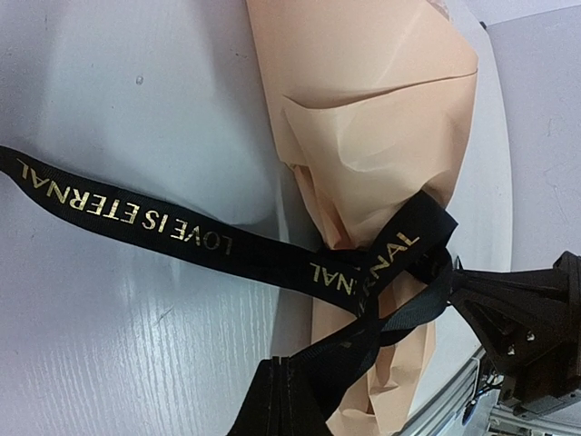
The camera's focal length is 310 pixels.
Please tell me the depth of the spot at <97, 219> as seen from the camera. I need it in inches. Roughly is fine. It's 5 in away.
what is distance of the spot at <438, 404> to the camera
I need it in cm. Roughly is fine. Its depth is about 34 cm.
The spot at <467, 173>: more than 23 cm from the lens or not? Yes
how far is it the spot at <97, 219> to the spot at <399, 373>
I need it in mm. It comes to 176 mm.
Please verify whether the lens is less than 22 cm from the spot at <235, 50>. Yes
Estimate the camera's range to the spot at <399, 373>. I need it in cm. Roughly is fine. It's roughly 15 cm from the lens.
